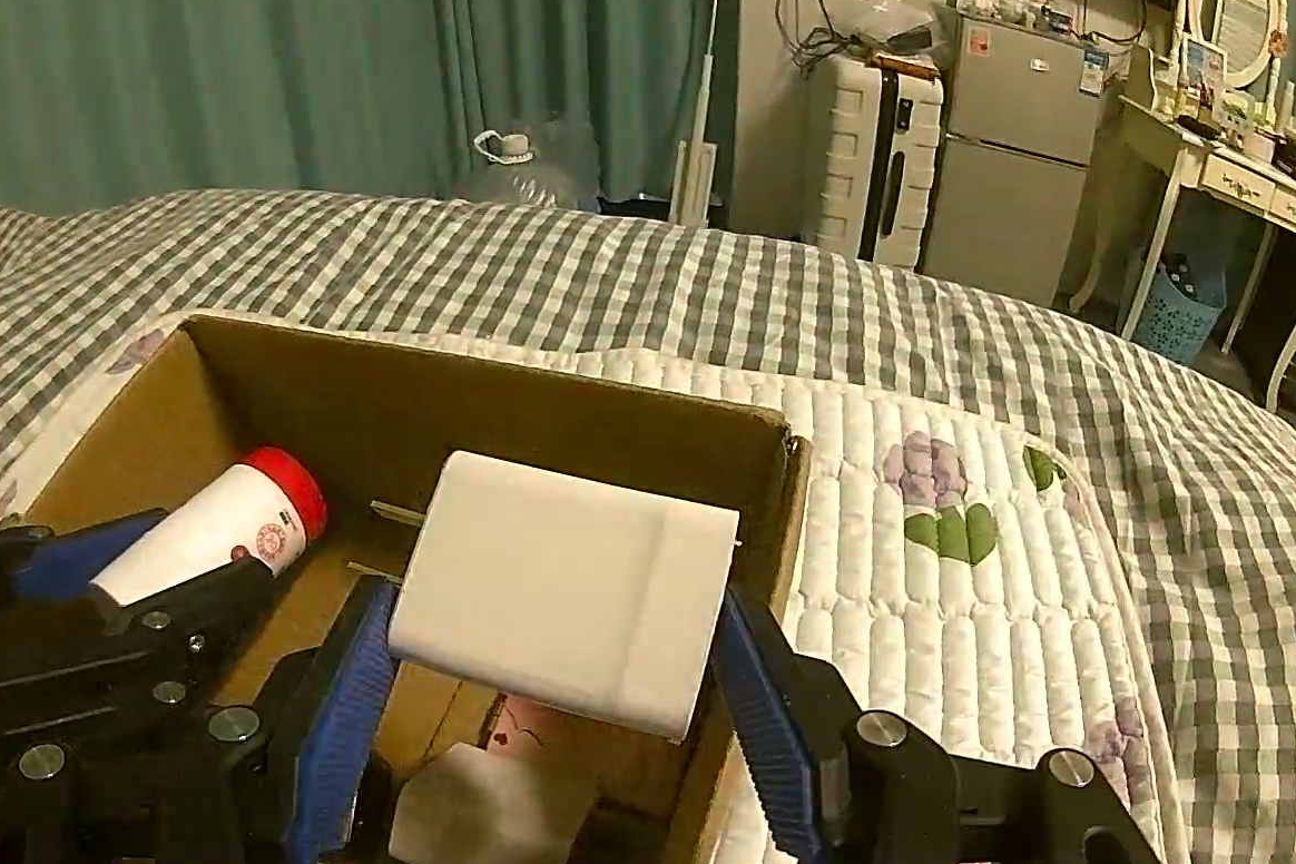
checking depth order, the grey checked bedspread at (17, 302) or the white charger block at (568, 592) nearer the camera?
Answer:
The white charger block
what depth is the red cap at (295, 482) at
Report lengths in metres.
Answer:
0.200 metres
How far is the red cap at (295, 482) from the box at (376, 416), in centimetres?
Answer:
3.9 centimetres
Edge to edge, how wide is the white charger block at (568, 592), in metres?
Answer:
0.049 metres
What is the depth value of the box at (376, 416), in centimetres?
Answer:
22.7 centimetres
